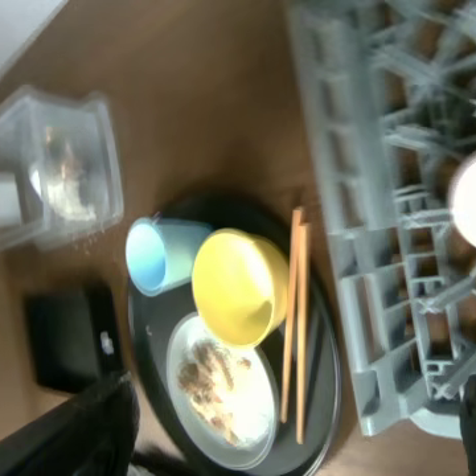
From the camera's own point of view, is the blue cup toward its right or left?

left

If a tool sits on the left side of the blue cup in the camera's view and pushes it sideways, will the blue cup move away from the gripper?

no

